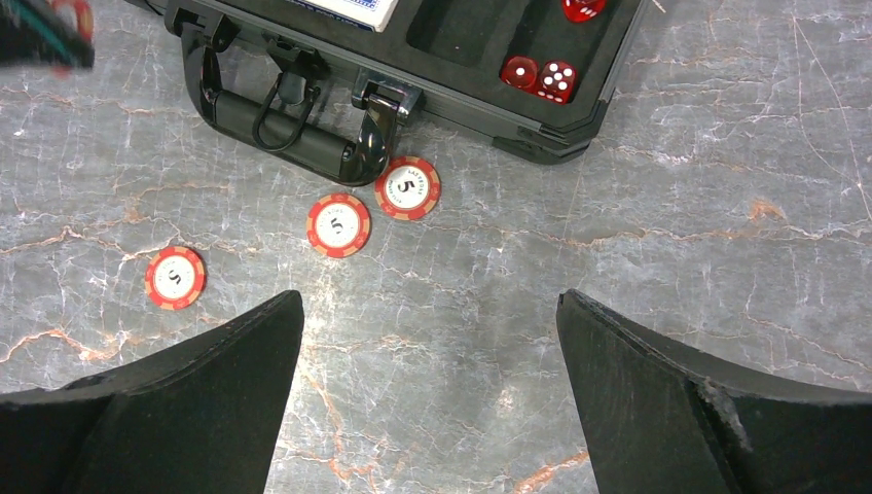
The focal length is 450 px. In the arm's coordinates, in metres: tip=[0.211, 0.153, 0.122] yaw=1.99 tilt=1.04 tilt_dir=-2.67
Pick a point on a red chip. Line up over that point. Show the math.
Red chip: pixel (409, 184)
Where the gripper would land: (449, 306)
Gap right in the image ~ -0.023 m
Gap up in the image ~ 0.073 m
Image right, in the arm's axes = (cos(yaw), sin(yaw)) = (cos(1.99), sin(1.99)) = (-0.407, 0.913)
Image up, in the arm's axes = (-sin(yaw), cos(yaw)) = (-0.913, -0.407)
Move = gap right * image right + gap up * image up = -0.023 * (-0.407, 0.913) + 0.073 * (-0.913, -0.407) = (-0.057, -0.051) m
New position = tip + move = (0.211, 0.153) + (-0.057, -0.051) = (0.154, 0.102) m
Length of the move = sqrt((-0.057)**2 + (-0.051)**2) = 0.076 m
Lined up before the move (within 0.02 m)? 0.076 >= 0.02, so no
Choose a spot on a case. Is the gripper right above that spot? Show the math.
Case: pixel (422, 67)
Where the gripper would land: (449, 306)
Gap right in the image ~ -0.010 m
Gap up in the image ~ 0.120 m
Image right, in the arm's axes = (cos(yaw), sin(yaw)) = (cos(1.99), sin(1.99)) = (-0.407, 0.913)
Image up, in the arm's axes = (-sin(yaw), cos(yaw)) = (-0.913, -0.407)
Move = gap right * image right + gap up * image up = -0.010 * (-0.407, 0.913) + 0.120 * (-0.913, -0.407) = (-0.105, -0.058) m
New position = tip + move = (0.211, 0.153) + (-0.105, -0.058) = (0.106, 0.095) m
Length of the move = sqrt((-0.105)**2 + (-0.058)**2) = 0.120 m
Lined up (within 0.02 m)? 0.120 >= 0.02, so no
